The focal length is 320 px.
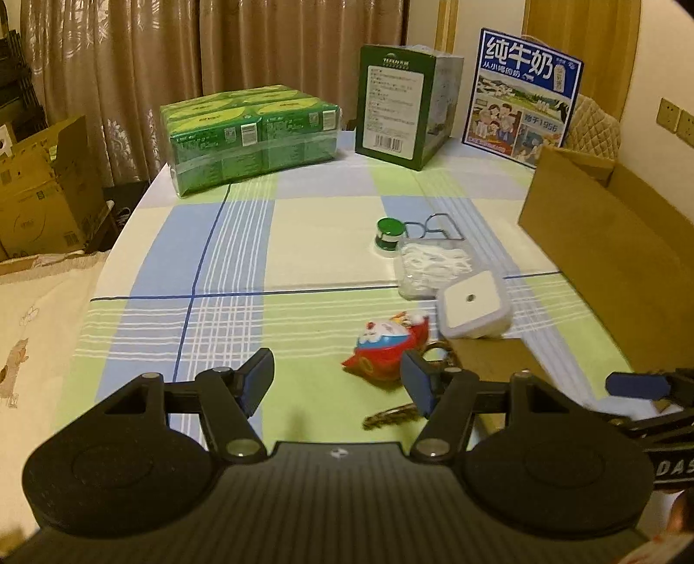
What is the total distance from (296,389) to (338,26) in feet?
4.550

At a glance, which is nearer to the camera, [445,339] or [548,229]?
[445,339]

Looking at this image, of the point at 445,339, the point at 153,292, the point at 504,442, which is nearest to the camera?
the point at 504,442

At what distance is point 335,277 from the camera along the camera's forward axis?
0.322m

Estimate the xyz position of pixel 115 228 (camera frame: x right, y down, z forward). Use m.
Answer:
(-0.895, -0.189, 1.061)

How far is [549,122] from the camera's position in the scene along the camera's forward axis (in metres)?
0.512

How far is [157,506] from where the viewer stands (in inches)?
1.52

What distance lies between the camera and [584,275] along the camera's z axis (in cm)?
30.6

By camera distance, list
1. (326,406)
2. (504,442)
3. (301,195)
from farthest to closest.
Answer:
(301,195) > (326,406) > (504,442)

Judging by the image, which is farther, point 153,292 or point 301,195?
point 301,195

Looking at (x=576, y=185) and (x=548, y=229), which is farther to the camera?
(x=548, y=229)

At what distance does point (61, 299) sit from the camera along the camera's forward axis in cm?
61.0

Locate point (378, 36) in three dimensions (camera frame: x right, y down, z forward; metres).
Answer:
(0.178, -1.070, 1.151)

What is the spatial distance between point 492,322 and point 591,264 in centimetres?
19.1

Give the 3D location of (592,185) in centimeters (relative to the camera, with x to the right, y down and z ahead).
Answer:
(28.3, -10.1, 26.8)

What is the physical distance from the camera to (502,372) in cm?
21.5

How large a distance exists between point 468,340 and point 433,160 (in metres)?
0.420

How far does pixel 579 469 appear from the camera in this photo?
0.043m

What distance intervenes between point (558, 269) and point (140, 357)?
18.77 inches

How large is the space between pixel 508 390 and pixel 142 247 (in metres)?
0.389

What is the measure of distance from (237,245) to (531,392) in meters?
0.325

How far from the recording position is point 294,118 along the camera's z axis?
17.08 inches

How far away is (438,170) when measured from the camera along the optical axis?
52.7 centimetres
